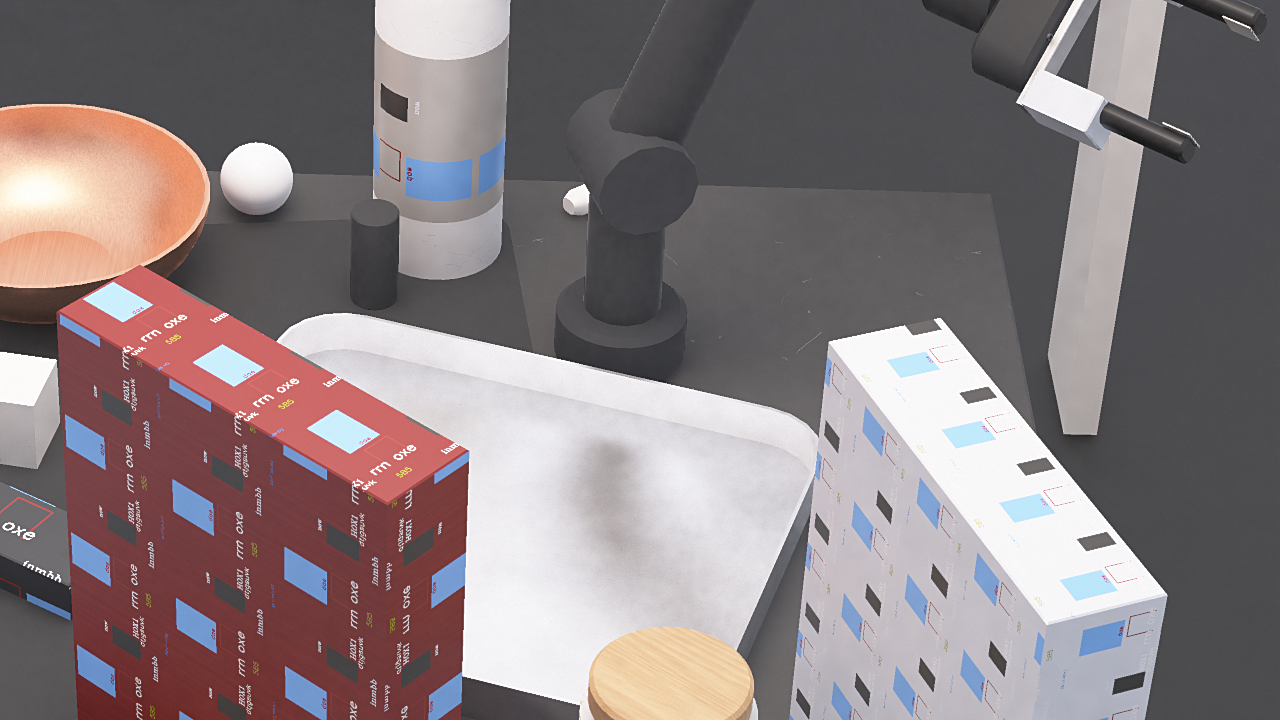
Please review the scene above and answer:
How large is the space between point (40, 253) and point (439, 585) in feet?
2.013

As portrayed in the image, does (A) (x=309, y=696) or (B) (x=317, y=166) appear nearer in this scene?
(A) (x=309, y=696)

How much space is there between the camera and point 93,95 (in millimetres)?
3940

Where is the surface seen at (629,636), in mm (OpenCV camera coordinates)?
(-5, 124, 1611)

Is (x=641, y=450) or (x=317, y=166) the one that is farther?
(x=317, y=166)

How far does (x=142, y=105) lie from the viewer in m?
3.929

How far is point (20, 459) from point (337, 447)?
1.492 ft

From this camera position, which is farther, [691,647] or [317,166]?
[317,166]

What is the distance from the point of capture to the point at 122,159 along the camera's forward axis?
211.4cm

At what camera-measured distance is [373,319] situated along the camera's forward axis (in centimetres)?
200.7

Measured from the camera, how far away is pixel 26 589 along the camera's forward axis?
1832mm

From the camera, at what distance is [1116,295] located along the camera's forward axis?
11.261ft

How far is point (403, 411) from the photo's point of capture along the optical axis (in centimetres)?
197.9

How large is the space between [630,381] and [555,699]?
0.269 m

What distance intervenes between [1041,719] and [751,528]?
0.485 meters

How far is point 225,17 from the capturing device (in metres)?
4.087

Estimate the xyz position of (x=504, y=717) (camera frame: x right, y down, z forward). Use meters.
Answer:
(-0.067, 0.177, 1.777)
